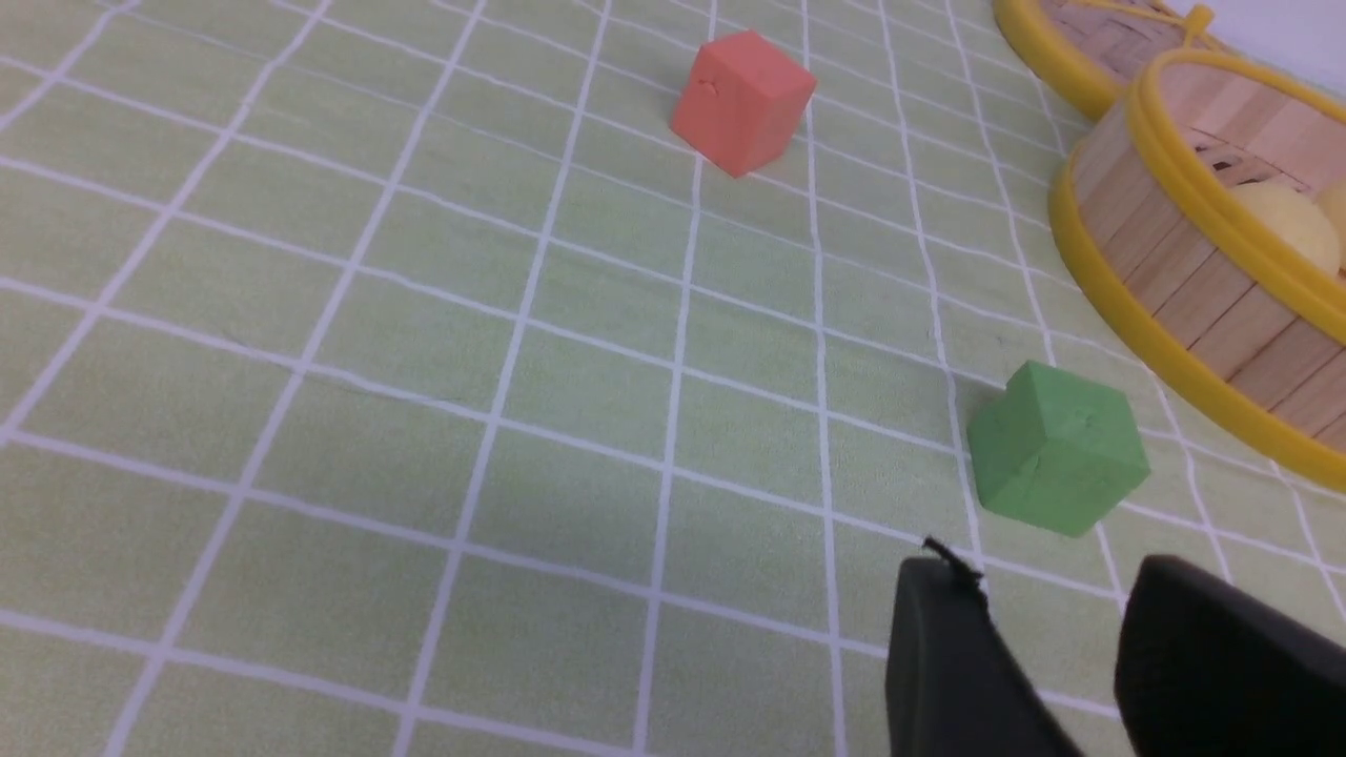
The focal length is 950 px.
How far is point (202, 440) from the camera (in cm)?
21.5
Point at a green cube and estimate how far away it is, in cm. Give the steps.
Pixel: (1054, 437)
Edges: (971, 422), (1143, 479)
Span in pixels = √((1143 − 971)² + (479 − 422)²) = 181 px
Physical span ≈ 5.3 cm
Depth = focal length × physical span / span in pixels = 950 × 5.3 / 181 = 27.8 cm
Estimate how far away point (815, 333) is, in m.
0.319
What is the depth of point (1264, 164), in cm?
50.2
